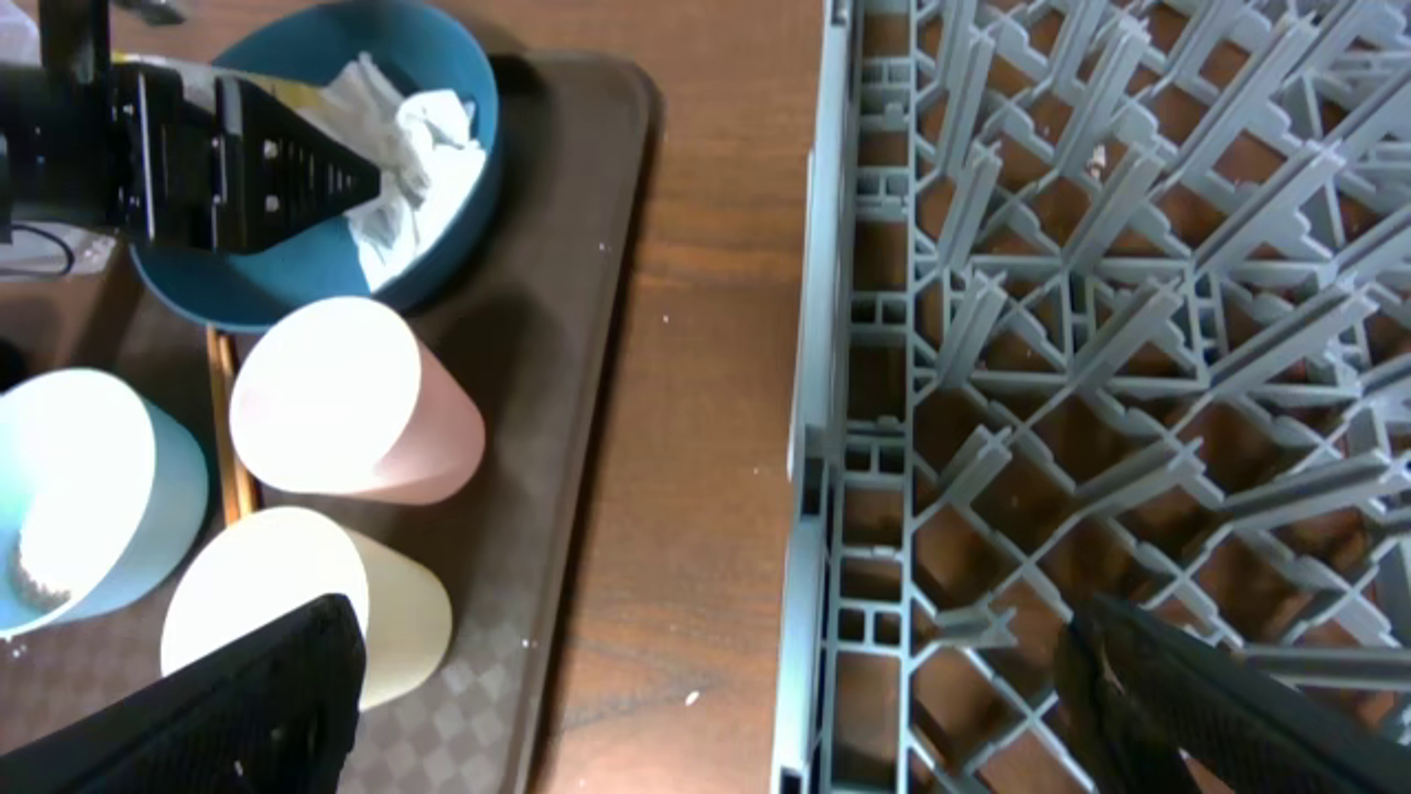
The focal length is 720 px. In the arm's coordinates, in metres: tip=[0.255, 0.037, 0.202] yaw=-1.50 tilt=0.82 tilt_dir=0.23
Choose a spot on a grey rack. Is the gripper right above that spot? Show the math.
Grey rack: at (1105, 378)
Spot straight below the gripper: (765, 667)
Error right in the image ≈ 0.130 m
Error up in the image ≈ 0.108 m
Image right, in the arm's axes = (cos(yaw), sin(yaw)) = (cos(-1.50), sin(-1.50)) = (0.071, -0.997)
Image up, in the arm's axes = (-sin(yaw), cos(yaw)) = (0.997, 0.071)
Move = error right × image right + error up × image up = 0.130 × (0.071, -0.997) + 0.108 × (0.997, 0.071) = (0.117, -0.122) m
Target = tip + move = (0.255, 0.037) + (0.117, -0.122) = (0.372, -0.085) m
Distance to move = √(0.117² + (-0.122)²) = 0.169 m
Lined up (within 0.02 m)? 0.169 ≥ 0.02, so no
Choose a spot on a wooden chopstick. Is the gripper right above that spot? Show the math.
Wooden chopstick: at (223, 351)
Spot straight below the gripper: (765, 667)
Error right in the image ≈ -0.292 m
Error up in the image ≈ 0.155 m
Image right, in the arm's axes = (cos(yaw), sin(yaw)) = (cos(-1.50), sin(-1.50)) = (0.071, -0.997)
Image up, in the arm's axes = (-sin(yaw), cos(yaw)) = (0.997, 0.071)
Move = error right × image right + error up × image up = -0.292 × (0.071, -0.997) + 0.155 × (0.997, 0.071) = (0.134, 0.302) m
Target = tip + move = (0.255, 0.037) + (0.134, 0.302) = (0.389, 0.339) m
Distance to move = √(0.134² + 0.302²) = 0.330 m
Lined up (within 0.02 m)? 0.330 ≥ 0.02, so no
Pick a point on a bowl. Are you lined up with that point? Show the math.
Bowl: at (104, 488)
Spot straight below the gripper: (765, 667)
Error right in the image ≈ -0.334 m
Error up in the image ≈ 0.081 m
Image right, in the arm's axes = (cos(yaw), sin(yaw)) = (cos(-1.50), sin(-1.50)) = (0.071, -0.997)
Image up, in the arm's axes = (-sin(yaw), cos(yaw)) = (0.997, 0.071)
Move = error right × image right + error up × image up = -0.334 × (0.071, -0.997) + 0.081 × (0.997, 0.071) = (0.057, 0.339) m
Target = tip + move = (0.255, 0.037) + (0.057, 0.339) = (0.312, 0.376) m
Distance to move = √(0.057² + 0.339²) = 0.344 m
Lined up (within 0.02 m)? 0.344 ≥ 0.02, so no
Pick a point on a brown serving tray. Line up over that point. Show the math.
Brown serving tray: at (516, 323)
Spot straight below the gripper: (765, 667)
Error right in the image ≈ -0.128 m
Error up in the image ≈ 0.161 m
Image right, in the arm's axes = (cos(yaw), sin(yaw)) = (cos(-1.50), sin(-1.50)) = (0.071, -0.997)
Image up, in the arm's axes = (-sin(yaw), cos(yaw)) = (0.997, 0.071)
Move = error right × image right + error up × image up = -0.128 × (0.071, -0.997) + 0.161 × (0.997, 0.071) = (0.151, 0.139) m
Target = tip + move = (0.255, 0.037) + (0.151, 0.139) = (0.406, 0.176) m
Distance to move = √(0.151² + 0.139²) = 0.205 m
Lined up already (within 0.02 m)? 0.205 ≥ 0.02, so no
